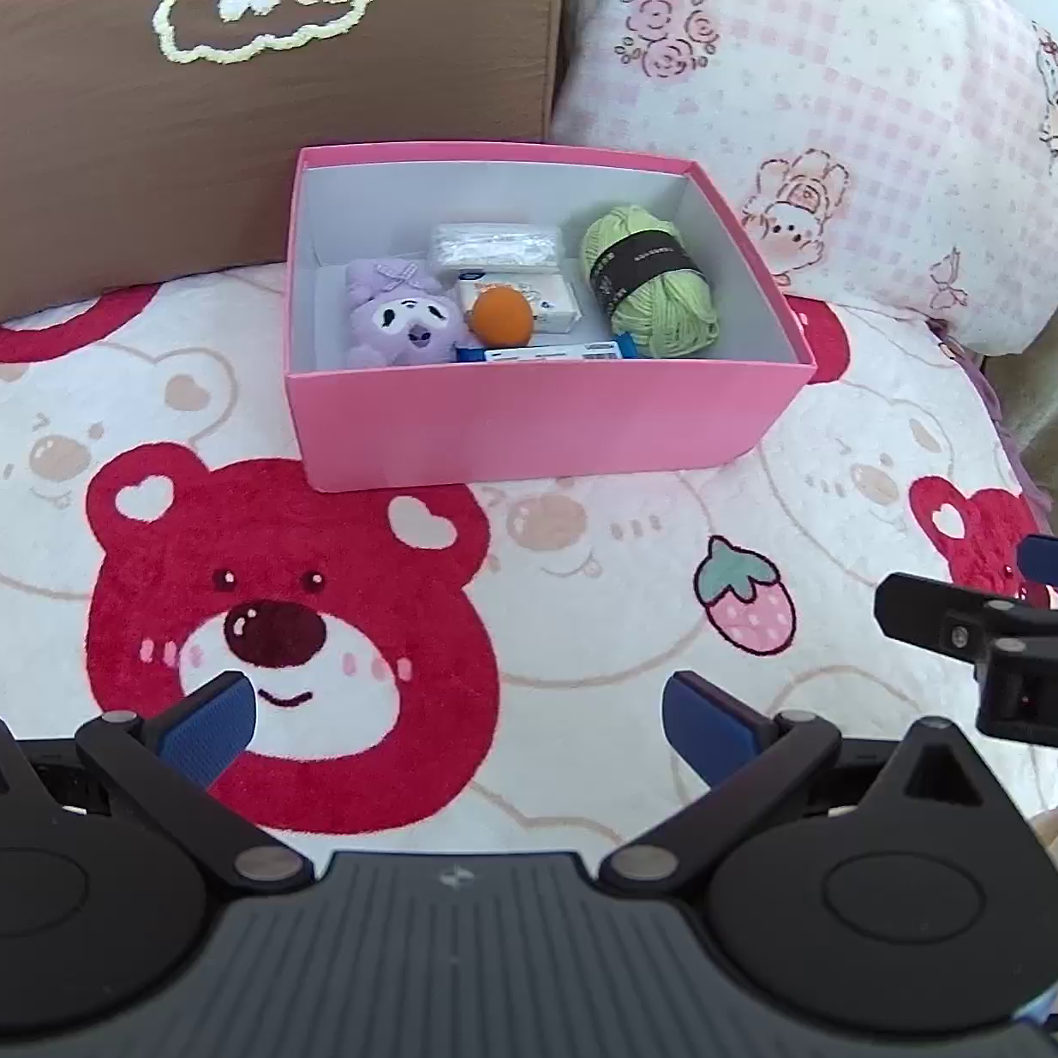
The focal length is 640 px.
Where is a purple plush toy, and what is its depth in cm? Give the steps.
Location: (405, 319)
Opposite edges: (350, 313), (461, 311)
Apparent size = √((461 - 350)² + (313 - 311)²) = 111 px
Real size ≈ 7.1 cm
Depth = focal length · real size / apparent size = 640 · 7.1 / 111 = 40.9 cm
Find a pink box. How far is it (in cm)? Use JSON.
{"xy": [444, 423], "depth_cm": 32.2}
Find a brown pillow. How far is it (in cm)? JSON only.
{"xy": [25, 152], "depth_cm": 31.5}
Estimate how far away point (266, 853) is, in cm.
6.2
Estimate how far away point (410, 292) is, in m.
0.394
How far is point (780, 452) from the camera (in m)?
0.408
